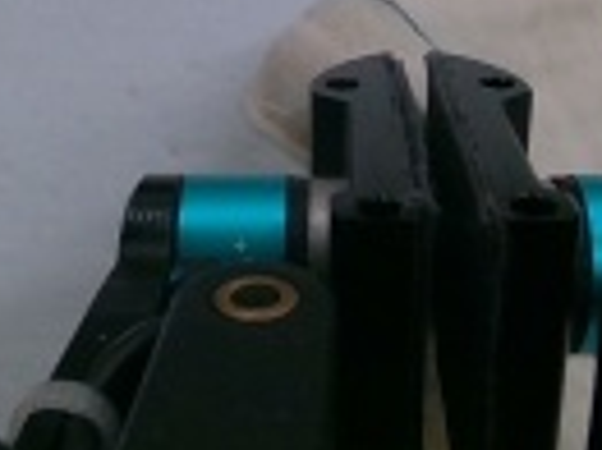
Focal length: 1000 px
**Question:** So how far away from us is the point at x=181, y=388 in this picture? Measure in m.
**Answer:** 0.064 m

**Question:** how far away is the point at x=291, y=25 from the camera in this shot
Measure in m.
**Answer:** 0.146 m

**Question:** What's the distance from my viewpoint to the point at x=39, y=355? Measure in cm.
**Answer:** 12.1 cm

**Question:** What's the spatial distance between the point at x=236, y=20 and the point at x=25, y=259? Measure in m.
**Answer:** 0.047 m

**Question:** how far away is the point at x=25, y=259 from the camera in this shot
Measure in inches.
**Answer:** 5.0 in

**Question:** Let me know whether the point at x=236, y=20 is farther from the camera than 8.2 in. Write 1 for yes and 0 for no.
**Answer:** 0

